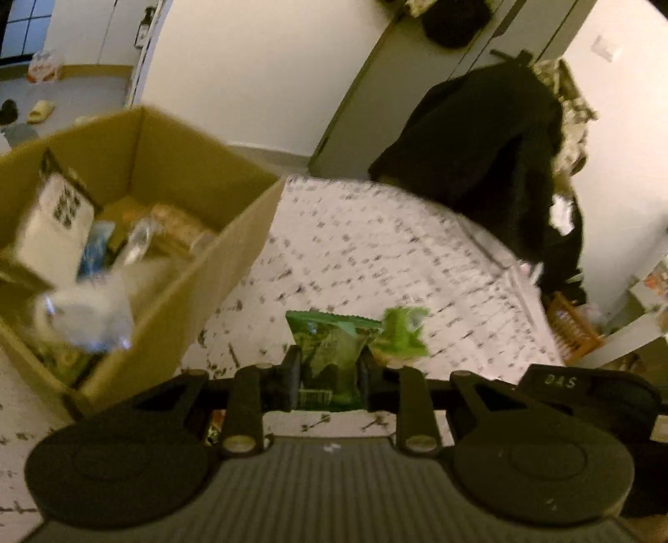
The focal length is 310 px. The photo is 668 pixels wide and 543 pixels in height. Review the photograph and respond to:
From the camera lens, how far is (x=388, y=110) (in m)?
1.136

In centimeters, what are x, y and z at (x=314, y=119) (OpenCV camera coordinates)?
(-7.6, -74.5, 132.0)

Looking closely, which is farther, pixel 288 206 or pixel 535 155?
pixel 535 155

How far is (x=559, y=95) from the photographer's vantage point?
45.5 cm

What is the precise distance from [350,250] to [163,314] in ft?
0.830

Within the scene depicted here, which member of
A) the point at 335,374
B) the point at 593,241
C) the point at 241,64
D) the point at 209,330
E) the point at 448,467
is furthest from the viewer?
the point at 241,64

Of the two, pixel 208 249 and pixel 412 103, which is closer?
pixel 208 249

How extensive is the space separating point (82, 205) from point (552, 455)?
25.0cm

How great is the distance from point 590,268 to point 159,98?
4.932 feet

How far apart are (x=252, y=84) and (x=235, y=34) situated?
0.790ft

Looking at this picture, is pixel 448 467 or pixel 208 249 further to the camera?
pixel 208 249

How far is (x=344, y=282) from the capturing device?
0.975ft

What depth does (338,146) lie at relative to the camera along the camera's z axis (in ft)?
4.455

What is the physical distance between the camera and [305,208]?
0.354 metres

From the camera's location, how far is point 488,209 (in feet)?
1.563

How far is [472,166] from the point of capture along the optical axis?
1.477ft

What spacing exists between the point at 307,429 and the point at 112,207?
242 millimetres

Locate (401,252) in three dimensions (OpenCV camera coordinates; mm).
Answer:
(88, -33, 380)

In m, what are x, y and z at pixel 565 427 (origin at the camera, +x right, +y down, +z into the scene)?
(0.056, 0.036, 0.052)

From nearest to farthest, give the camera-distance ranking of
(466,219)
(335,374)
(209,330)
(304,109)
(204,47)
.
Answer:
(335,374) < (209,330) < (466,219) < (204,47) < (304,109)

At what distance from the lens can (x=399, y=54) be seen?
1043 millimetres

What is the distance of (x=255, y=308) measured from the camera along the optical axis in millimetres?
235

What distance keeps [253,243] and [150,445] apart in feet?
0.553
